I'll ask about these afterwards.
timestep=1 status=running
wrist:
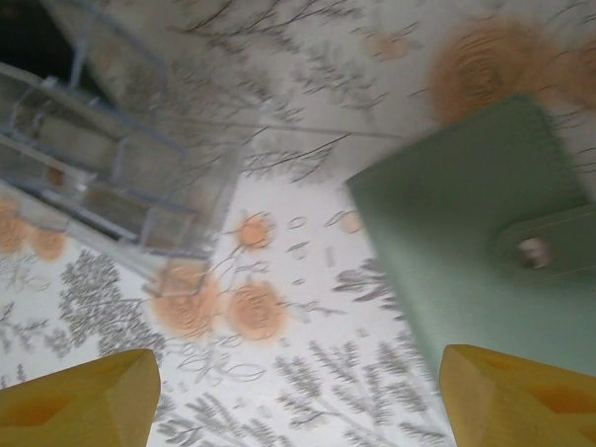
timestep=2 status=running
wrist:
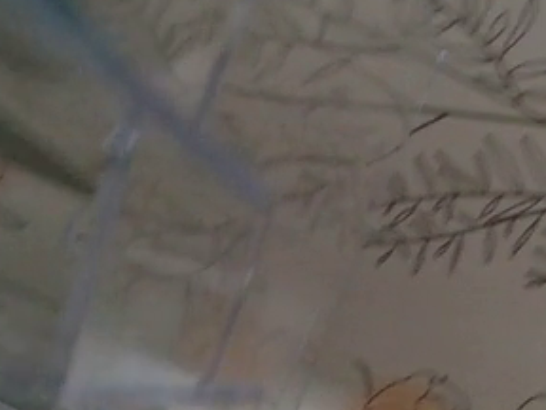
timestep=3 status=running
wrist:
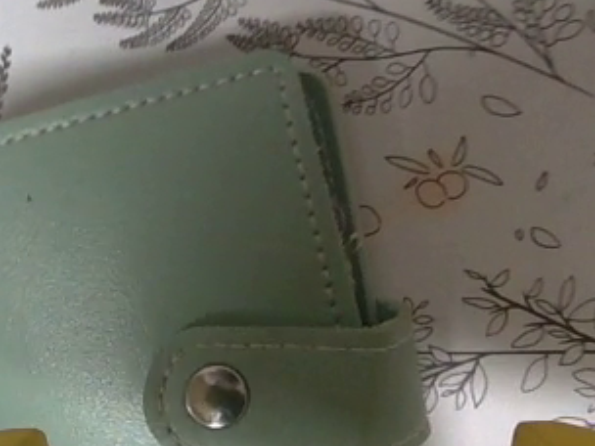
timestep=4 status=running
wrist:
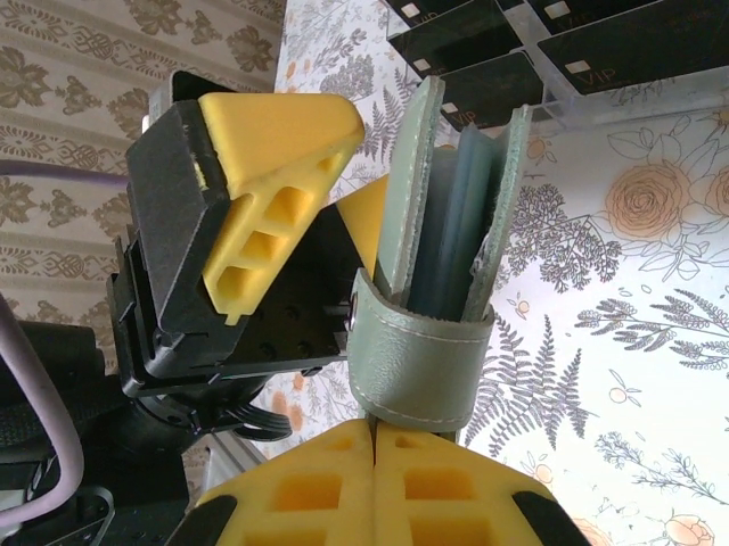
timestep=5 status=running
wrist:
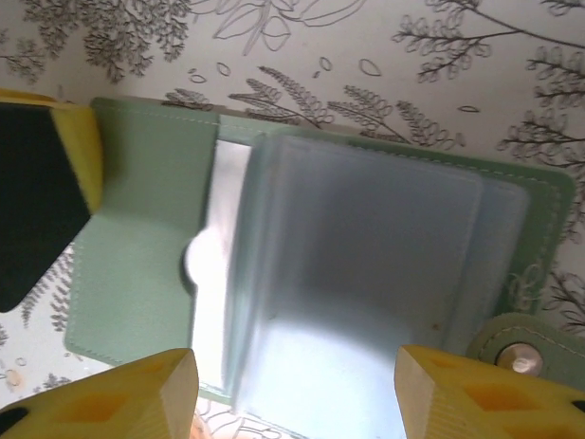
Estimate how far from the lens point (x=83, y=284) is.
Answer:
16.0 cm
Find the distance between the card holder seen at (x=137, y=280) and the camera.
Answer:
14.8 cm
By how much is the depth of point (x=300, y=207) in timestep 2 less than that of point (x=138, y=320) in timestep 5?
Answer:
2.9 cm
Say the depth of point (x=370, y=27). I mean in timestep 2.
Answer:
12.2 cm
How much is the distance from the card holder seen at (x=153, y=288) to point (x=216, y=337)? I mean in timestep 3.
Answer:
1.3 cm
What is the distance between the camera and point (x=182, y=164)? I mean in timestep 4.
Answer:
10.6 cm
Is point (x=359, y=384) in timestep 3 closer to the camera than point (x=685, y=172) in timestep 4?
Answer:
Yep
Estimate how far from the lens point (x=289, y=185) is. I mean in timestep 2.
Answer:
12.4 cm
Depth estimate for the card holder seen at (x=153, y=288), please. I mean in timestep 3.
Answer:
12.3 cm
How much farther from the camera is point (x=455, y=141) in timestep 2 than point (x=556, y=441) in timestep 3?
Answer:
3.0 cm
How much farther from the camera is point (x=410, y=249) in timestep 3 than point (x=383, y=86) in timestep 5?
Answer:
3.2 cm
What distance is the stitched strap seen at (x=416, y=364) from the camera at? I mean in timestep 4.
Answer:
8.3 cm
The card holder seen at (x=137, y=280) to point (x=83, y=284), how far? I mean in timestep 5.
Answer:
3.1 cm
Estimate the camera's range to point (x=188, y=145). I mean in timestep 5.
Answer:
13.0 cm
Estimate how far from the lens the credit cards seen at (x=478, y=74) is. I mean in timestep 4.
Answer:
26.8 cm
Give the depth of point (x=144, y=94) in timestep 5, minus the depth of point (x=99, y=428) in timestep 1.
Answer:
6.6 cm
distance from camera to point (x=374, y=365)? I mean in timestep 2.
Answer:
11.7 cm
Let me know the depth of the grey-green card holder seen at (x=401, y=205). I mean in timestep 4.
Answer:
8.5 cm
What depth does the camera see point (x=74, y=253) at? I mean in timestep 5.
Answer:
15.9 cm
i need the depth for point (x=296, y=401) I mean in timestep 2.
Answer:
12.1 cm
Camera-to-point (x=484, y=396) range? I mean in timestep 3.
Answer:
13.8 cm
